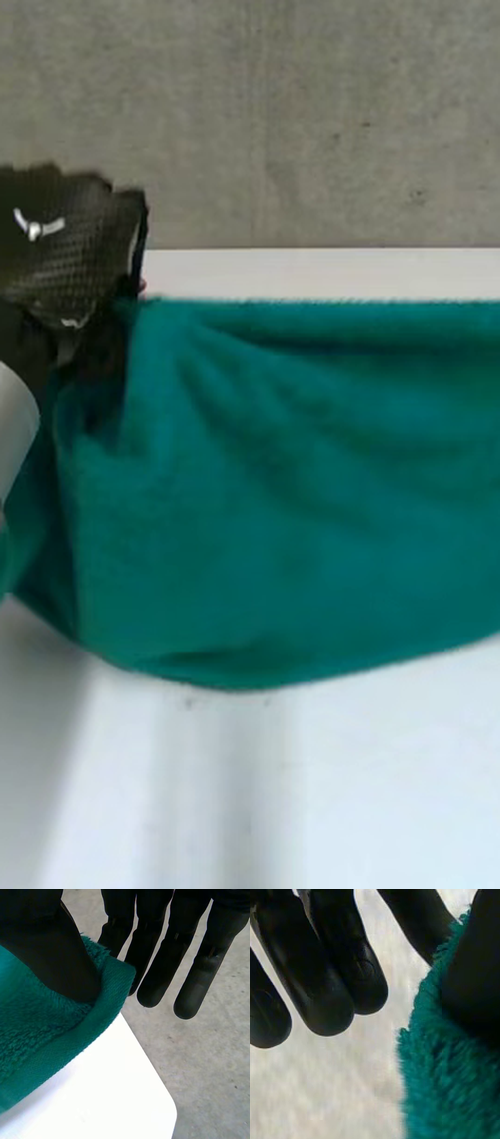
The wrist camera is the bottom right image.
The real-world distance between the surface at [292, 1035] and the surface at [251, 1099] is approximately 4.8 inches.
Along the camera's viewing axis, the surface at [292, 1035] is 26.6 inches out.
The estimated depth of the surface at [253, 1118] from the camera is 25.4 inches.
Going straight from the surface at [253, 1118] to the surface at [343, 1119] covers 5.7 inches.
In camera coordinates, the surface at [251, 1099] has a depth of 25.5 inches.
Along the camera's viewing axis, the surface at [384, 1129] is 27.8 inches out.
